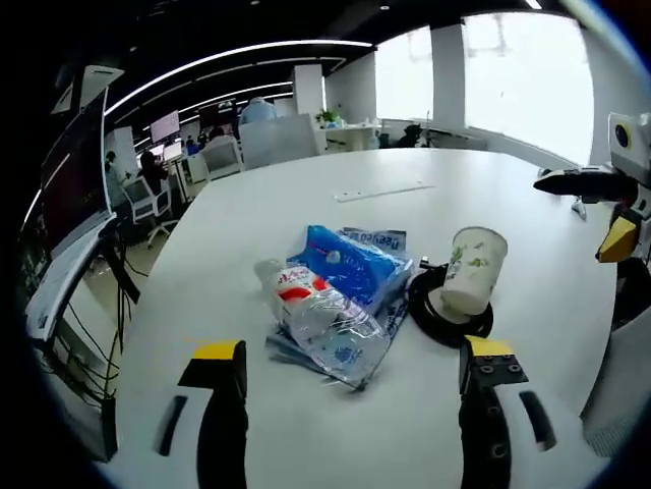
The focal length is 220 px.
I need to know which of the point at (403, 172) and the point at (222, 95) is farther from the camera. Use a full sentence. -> Checking the point at (403, 172) against the point at (222, 95), the farther from the camera turns out to be the point at (222, 95).
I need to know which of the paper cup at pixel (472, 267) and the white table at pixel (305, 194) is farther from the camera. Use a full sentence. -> Checking the paper cup at pixel (472, 267) against the white table at pixel (305, 194), the farther from the camera turns out to be the white table.
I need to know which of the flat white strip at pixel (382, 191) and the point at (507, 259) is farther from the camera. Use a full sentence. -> Checking the flat white strip at pixel (382, 191) against the point at (507, 259), the farther from the camera turns out to be the flat white strip at pixel (382, 191).
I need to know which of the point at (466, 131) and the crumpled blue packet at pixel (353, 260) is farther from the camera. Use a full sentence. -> Checking the point at (466, 131) against the crumpled blue packet at pixel (353, 260), the farther from the camera turns out to be the point at (466, 131).
